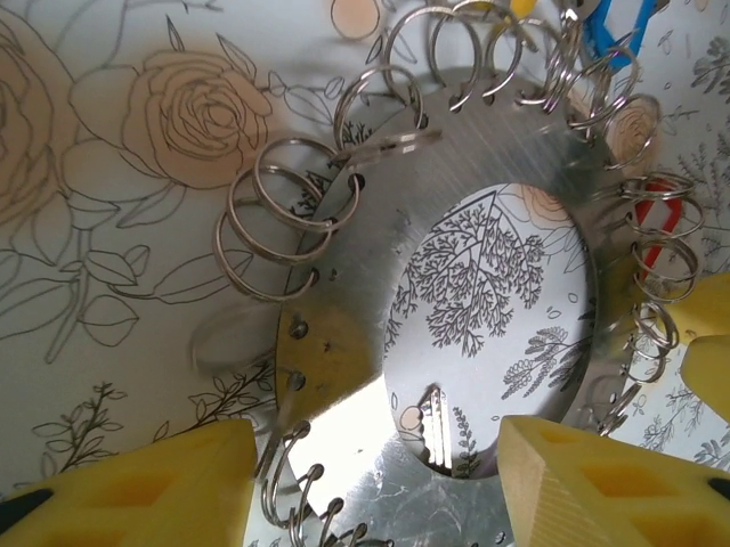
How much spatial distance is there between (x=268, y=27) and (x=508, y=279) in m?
0.09

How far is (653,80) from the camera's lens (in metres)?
0.16

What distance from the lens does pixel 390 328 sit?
115 millimetres

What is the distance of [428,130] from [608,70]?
77 millimetres

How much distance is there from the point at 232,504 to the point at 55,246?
5.4cm

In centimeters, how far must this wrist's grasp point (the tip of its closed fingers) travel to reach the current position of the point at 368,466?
2.8

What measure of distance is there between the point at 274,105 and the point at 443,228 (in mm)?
53

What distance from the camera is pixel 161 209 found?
85mm

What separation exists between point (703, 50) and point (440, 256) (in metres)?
0.15

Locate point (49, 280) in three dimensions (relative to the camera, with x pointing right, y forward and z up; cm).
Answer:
(-5.6, 7.7, -0.1)

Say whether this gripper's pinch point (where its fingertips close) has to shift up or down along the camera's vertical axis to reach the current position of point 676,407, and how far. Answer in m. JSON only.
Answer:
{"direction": "down", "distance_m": 0.027}

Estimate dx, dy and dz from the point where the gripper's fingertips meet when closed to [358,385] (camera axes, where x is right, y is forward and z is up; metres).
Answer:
(-0.004, 0.016, 0.007)

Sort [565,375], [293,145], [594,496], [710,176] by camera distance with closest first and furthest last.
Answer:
1. [594,496]
2. [293,145]
3. [565,375]
4. [710,176]

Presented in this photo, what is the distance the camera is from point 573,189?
14.3cm

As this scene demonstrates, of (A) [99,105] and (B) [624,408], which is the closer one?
(A) [99,105]

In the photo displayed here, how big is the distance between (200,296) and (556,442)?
7.3cm

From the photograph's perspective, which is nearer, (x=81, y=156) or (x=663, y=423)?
(x=81, y=156)

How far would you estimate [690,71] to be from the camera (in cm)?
17.0

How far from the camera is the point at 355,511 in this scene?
0.12 metres

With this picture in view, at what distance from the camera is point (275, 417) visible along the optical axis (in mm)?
102

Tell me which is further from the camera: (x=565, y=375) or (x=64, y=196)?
(x=565, y=375)

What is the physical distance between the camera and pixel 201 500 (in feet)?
0.21

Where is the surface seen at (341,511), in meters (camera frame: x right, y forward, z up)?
(-0.007, 0.114, -0.061)

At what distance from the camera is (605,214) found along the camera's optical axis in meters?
0.15

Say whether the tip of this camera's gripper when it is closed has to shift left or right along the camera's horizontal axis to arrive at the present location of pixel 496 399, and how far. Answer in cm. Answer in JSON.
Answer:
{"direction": "right", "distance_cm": 3.8}

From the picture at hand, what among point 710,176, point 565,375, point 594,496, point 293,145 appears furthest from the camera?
point 710,176

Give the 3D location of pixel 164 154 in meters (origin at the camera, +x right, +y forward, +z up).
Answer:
(-0.039, 0.084, 0.023)
